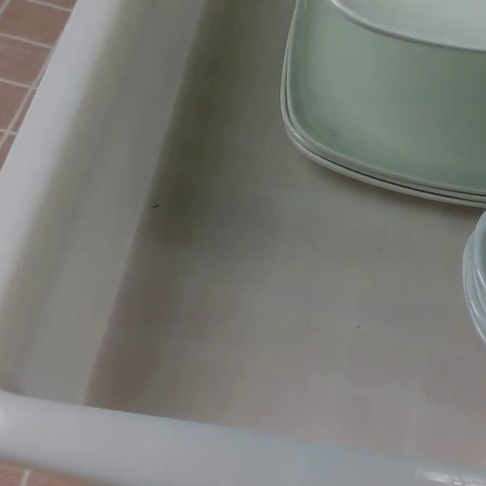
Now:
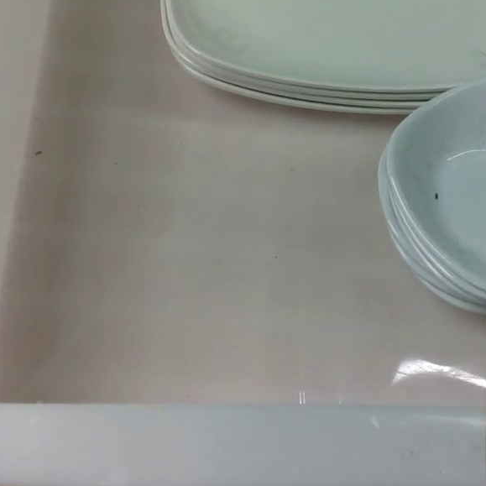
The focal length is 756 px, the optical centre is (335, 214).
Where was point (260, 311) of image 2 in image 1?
[339, 374]
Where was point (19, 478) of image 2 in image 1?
[136, 478]
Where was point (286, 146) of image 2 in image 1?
[377, 224]
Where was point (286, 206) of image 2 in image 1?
[372, 279]
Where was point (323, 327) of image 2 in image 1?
[397, 397]
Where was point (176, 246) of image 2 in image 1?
[268, 303]
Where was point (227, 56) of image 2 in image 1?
[333, 137]
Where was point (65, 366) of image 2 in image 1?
[156, 401]
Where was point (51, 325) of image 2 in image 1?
[149, 362]
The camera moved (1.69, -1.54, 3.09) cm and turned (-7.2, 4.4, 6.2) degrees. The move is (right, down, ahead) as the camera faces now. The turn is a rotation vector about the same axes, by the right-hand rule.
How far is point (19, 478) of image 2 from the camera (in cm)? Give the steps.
In image 1: (136, 478)
Lens distortion: small
Without the rotation = (136, 478) rotated by (7.2, -4.4, -6.2) degrees = (106, 402)
Shift in x = 106 - 19 = 87 px
Pixels from centre = 106 - 335 = -229 px
Depth = (focal length * move right - pixels from centre * move ahead) / shift = (756 * 1.69 - (-229) * 3.09) / 87 = (1277.64 - (-707.61)) / 87 = 1985.25 / 87 = 22.8 cm
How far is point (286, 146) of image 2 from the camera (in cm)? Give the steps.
In image 1: (377, 224)
Lens distortion: small
Without the rotation = (377, 224) rotated by (7.2, -4.4, -6.2) degrees = (315, 127)
Shift in x = 315 - 286 = 29 px
Pixels from centre = 315 - 335 = -20 px
Depth = (focal length * move right - pixels from centre * move ahead) / shift = (756 * 1.69 - (-20) * 3.09) / 29 = (1277.64 - (-61.8)) / 29 = 1339.44 / 29 = 46.2 cm
